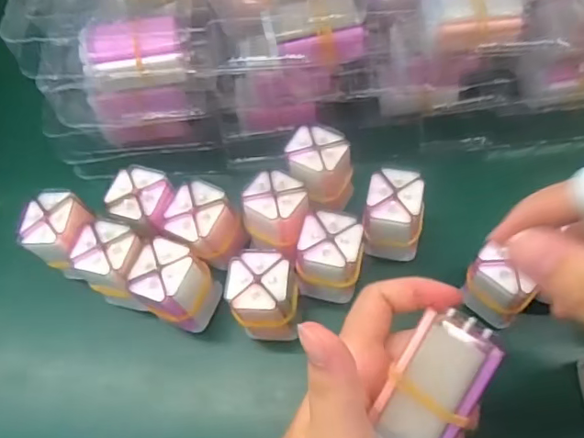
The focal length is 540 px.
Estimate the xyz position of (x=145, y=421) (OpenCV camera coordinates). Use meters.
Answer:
(-0.084, 0.117, 0.318)

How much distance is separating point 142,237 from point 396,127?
0.195 meters

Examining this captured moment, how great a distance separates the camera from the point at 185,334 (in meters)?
0.333

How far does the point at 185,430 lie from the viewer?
310 millimetres

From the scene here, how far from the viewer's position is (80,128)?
1.139ft

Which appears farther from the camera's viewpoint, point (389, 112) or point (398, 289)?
point (389, 112)

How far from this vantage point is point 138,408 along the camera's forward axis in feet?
1.052

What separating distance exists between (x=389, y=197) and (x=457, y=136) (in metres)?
0.114

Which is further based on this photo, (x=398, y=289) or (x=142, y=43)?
(x=142, y=43)

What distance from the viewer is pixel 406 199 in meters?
0.297

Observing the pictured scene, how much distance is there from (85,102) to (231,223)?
0.403 ft

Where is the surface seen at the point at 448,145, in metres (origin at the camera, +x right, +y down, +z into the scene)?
(0.113, -0.053, 0.381)

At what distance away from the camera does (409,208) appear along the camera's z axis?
294mm

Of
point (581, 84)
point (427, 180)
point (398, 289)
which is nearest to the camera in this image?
point (398, 289)

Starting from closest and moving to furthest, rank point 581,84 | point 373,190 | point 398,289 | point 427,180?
point 398,289 → point 373,190 → point 581,84 → point 427,180

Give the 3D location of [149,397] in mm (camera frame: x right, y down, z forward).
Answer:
(-83, 104, 321)

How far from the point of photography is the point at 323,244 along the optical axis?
0.961 feet

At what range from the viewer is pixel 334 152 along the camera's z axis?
316 mm

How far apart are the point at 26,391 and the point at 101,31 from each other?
22.2 cm

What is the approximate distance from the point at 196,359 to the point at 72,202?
0.118m

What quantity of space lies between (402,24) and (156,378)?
269mm

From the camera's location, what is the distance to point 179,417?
312mm

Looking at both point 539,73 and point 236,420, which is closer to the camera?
point 236,420
